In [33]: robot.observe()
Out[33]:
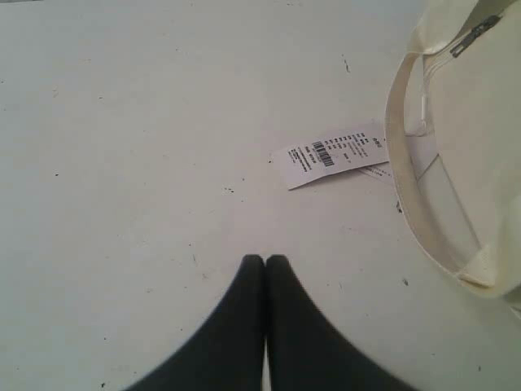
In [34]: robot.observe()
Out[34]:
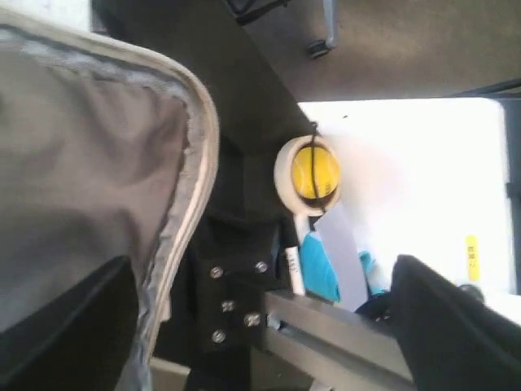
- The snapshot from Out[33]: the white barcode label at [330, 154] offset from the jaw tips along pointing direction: 23.6 cm
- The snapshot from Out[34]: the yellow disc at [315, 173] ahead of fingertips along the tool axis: 33.1 cm
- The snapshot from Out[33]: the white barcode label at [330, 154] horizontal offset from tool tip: Right by 6.1 cm
